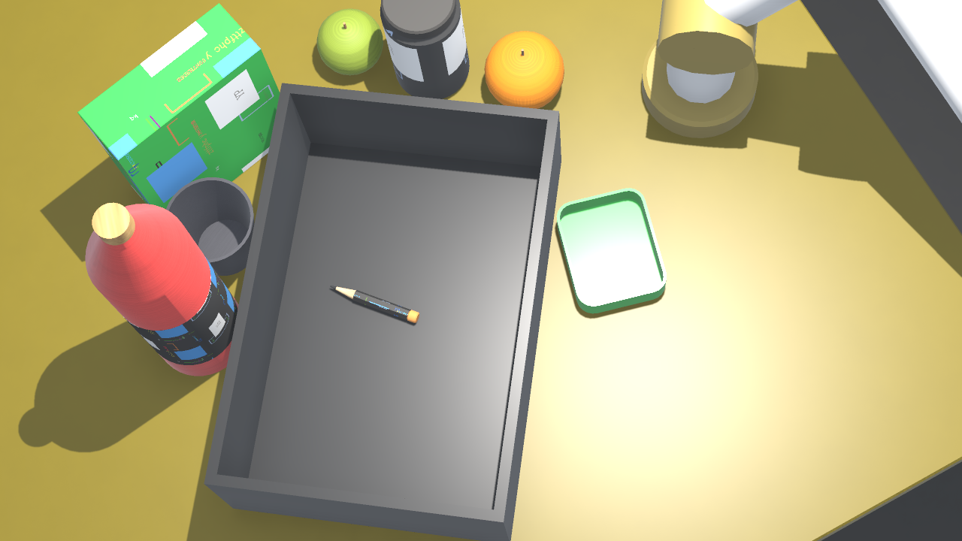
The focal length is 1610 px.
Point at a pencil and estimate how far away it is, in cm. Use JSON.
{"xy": [379, 304], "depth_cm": 153.9}
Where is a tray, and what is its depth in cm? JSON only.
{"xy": [611, 250], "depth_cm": 155.2}
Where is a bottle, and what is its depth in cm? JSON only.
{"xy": [162, 285], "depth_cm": 131.8}
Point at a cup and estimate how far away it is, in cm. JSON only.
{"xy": [216, 221], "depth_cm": 158.6}
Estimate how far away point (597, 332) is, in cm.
153.1
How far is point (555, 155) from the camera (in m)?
1.495
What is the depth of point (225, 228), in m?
1.585
